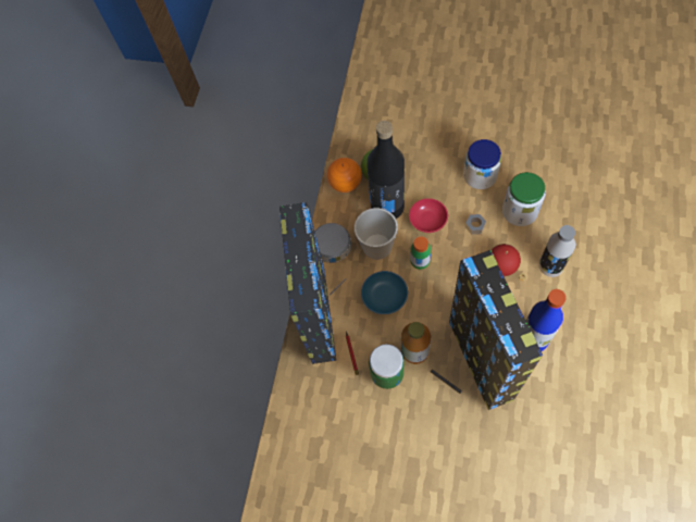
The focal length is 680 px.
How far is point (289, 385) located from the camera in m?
1.373

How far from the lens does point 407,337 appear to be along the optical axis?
128.2cm

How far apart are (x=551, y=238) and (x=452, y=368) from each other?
323mm

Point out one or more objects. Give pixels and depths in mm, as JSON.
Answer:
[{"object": "jar", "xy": [523, 199], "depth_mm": 1387}, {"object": "nut", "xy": [477, 220], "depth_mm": 1487}, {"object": "bottle", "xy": [546, 318], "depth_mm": 1216}]

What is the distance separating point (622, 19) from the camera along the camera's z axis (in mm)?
1704

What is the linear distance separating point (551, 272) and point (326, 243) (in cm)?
47.7

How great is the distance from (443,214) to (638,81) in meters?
0.600

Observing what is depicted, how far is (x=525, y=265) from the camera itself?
1444mm

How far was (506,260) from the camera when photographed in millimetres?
1386

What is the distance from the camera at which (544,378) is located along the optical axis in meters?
1.340

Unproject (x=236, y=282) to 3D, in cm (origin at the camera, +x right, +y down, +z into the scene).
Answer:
(-37.6, 7.2, 228.4)

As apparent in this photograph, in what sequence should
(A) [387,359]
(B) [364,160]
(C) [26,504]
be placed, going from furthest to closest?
(C) [26,504] → (B) [364,160] → (A) [387,359]

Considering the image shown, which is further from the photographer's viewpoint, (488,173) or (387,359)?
(488,173)

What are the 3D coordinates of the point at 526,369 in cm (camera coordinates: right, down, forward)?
(29.1, 17.6, 110.0)

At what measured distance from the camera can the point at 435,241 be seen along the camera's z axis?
1483 mm

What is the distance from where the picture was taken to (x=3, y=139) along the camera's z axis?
8.562ft

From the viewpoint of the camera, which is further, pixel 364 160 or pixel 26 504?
pixel 26 504

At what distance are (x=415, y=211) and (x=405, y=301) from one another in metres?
0.221
